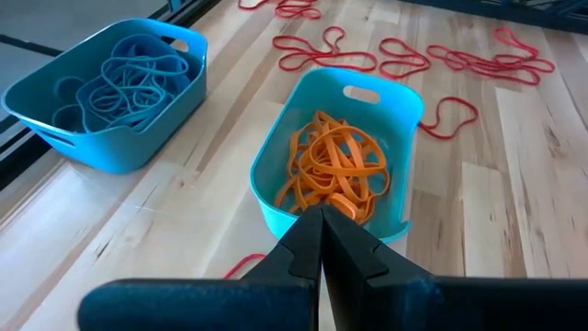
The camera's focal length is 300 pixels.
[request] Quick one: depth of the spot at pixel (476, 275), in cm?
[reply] 21.5 cm, roughly.
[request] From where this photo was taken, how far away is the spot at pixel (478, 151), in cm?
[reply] That's 29.2 cm.
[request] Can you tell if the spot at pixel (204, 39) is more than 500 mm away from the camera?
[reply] No
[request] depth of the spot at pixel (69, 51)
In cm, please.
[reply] Approximately 25.5 cm.
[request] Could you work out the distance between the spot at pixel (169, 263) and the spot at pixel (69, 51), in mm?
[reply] About 204 mm.
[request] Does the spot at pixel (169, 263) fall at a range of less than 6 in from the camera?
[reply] No
